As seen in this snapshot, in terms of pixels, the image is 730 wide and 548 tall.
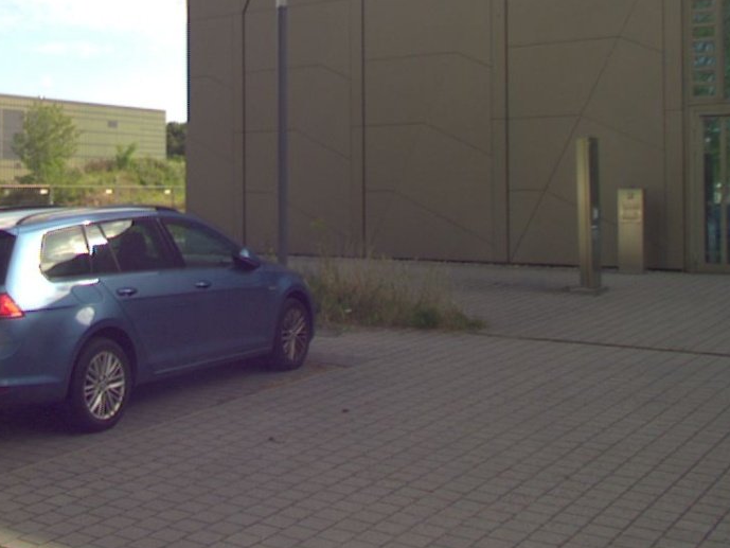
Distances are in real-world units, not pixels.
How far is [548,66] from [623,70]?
1209mm

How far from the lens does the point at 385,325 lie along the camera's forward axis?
12.0m

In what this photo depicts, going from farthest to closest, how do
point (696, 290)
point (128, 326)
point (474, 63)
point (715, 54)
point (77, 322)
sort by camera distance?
point (474, 63), point (715, 54), point (696, 290), point (128, 326), point (77, 322)

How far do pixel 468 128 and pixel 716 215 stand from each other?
411 centimetres

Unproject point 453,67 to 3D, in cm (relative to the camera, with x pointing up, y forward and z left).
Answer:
(359, 1954, -153)

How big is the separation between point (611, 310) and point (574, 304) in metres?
0.58

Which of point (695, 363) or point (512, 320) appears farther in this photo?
point (512, 320)

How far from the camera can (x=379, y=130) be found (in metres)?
20.3

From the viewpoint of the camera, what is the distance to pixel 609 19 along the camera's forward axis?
18.3 m

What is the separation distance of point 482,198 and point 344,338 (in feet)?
28.9

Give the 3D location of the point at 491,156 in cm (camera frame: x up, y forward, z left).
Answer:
(200, 1936, -210)

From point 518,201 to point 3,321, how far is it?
547 inches

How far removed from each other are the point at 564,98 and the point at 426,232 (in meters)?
3.29

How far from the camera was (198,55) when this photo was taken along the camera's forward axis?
22116mm

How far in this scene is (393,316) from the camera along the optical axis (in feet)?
39.8

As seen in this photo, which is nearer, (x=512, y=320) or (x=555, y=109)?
(x=512, y=320)

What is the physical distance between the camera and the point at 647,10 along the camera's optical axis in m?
18.0

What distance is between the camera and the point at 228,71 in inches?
855

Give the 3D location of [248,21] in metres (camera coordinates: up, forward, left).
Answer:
(5.03, 21.55, 2.35)

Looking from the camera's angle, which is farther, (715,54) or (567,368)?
(715,54)

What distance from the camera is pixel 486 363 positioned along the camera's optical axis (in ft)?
32.1

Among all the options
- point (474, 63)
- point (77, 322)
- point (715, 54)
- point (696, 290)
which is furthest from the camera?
point (474, 63)

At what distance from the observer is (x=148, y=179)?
77515 mm
